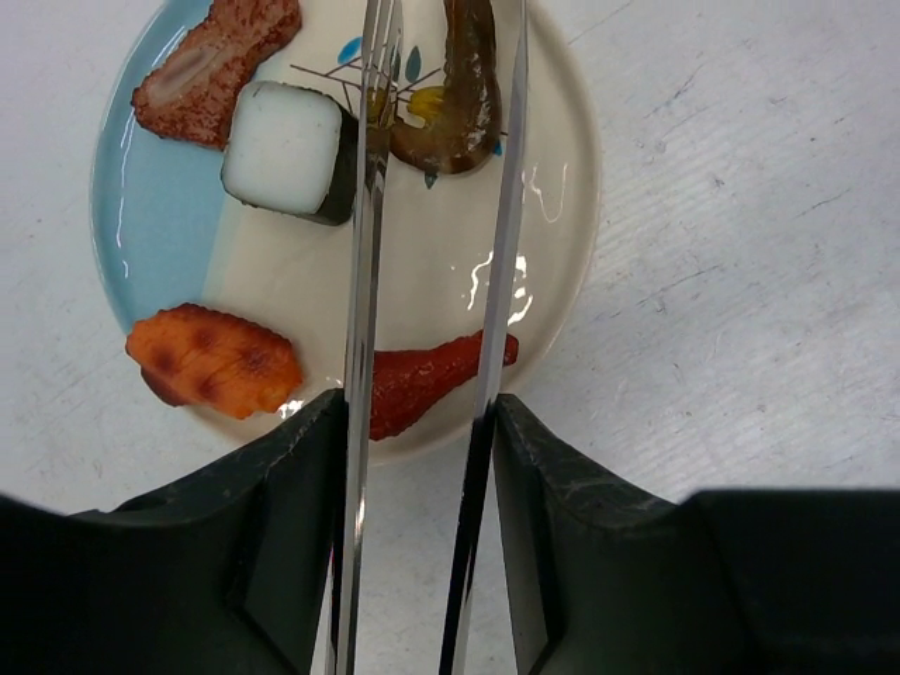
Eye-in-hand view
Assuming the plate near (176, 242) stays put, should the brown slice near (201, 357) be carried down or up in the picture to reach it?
up

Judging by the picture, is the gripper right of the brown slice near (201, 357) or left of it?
right

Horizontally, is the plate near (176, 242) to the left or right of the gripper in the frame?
left

